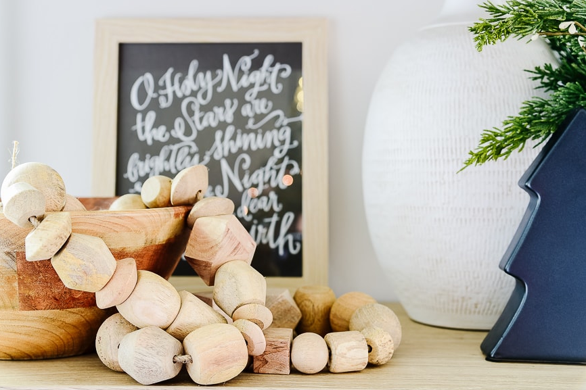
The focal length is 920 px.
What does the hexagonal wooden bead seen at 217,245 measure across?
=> roughly 5.5 cm
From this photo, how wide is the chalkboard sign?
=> The chalkboard sign: about 26.8 cm.
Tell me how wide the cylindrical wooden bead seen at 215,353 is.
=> About 4.6 cm, judging by the image.
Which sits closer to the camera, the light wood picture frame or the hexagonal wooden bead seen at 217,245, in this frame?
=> the hexagonal wooden bead
